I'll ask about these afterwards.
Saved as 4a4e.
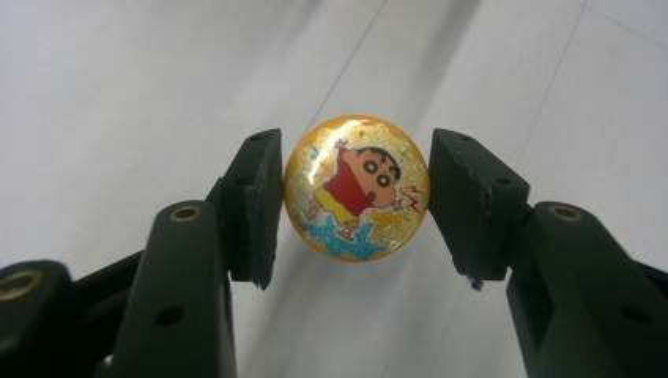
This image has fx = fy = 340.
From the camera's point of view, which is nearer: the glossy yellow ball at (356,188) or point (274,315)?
the glossy yellow ball at (356,188)
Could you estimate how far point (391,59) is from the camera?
roughly 164 mm
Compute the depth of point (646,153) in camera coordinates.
roughly 164 mm
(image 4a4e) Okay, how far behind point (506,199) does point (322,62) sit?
roughly 86 mm
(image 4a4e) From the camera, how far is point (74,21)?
roughly 156 mm
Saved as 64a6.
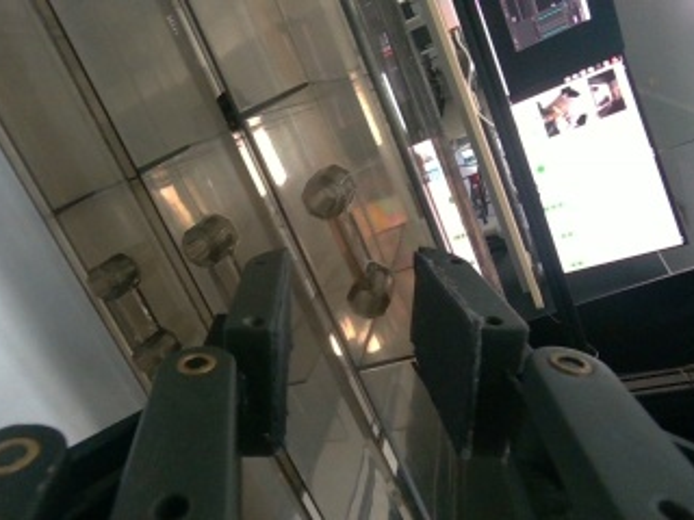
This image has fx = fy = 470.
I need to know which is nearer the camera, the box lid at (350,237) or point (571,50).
the box lid at (350,237)
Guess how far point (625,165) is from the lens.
roughly 1398 mm
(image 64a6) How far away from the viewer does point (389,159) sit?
roughly 97 mm
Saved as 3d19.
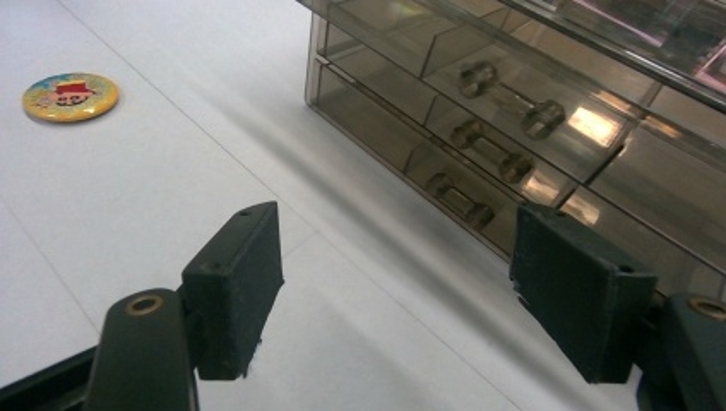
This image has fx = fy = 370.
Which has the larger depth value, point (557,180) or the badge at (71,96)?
the badge at (71,96)
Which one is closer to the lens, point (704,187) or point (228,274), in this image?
point (228,274)
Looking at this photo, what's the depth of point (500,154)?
roughly 161 mm
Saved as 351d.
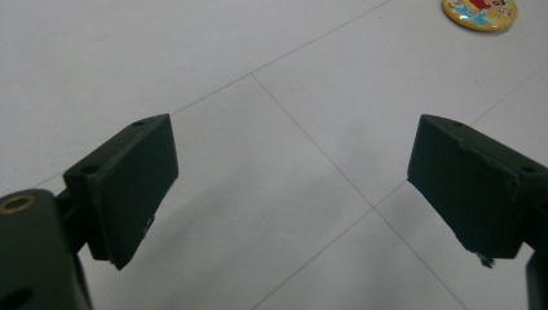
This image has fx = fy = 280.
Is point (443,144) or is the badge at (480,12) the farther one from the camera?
the badge at (480,12)
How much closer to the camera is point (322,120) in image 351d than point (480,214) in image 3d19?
39 mm
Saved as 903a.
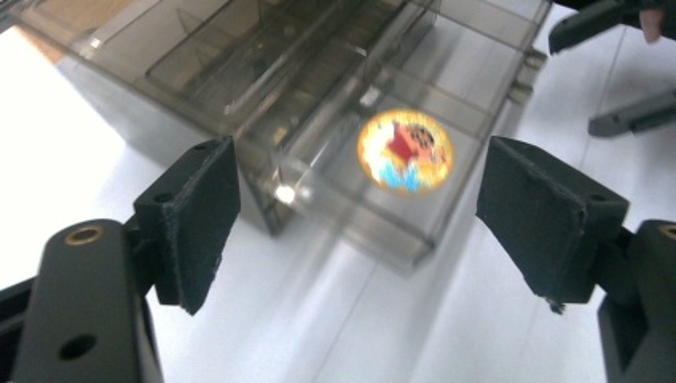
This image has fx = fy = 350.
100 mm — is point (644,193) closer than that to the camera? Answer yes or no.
no
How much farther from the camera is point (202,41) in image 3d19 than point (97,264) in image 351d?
159 mm
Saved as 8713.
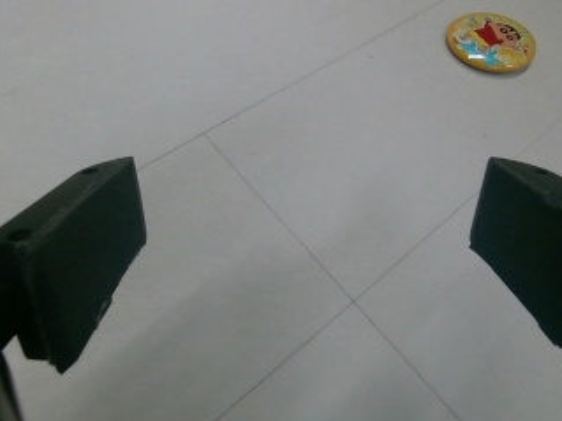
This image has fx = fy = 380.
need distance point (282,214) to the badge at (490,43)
roughly 143 mm
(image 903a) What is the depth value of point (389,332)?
roughly 193 mm
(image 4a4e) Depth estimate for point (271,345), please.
roughly 136 mm
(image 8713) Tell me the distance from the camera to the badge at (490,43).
roughly 192 mm
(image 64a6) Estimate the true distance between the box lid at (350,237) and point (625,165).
roughly 1529 mm
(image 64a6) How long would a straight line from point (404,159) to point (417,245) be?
roughly 17 mm
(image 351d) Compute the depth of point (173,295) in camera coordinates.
roughly 102 mm
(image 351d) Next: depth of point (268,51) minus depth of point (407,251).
roughly 49 mm
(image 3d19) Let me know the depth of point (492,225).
roughly 184 mm
